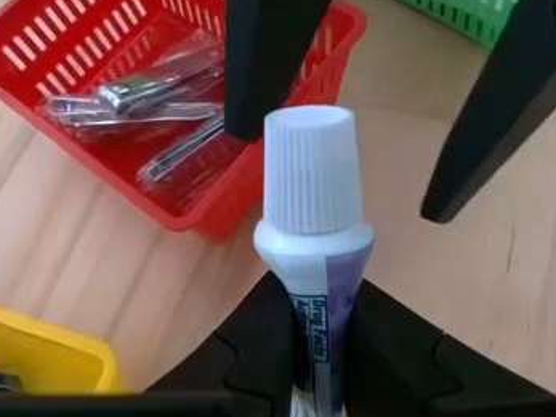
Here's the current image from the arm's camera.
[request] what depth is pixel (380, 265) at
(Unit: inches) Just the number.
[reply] 8.5
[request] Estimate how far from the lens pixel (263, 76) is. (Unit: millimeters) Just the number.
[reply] 121
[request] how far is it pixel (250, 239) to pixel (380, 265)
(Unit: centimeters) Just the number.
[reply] 5.7
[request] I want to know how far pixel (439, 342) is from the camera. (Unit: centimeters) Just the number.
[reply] 7.3
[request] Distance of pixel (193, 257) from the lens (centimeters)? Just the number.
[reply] 23.1
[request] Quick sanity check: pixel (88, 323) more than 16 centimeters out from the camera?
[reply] yes
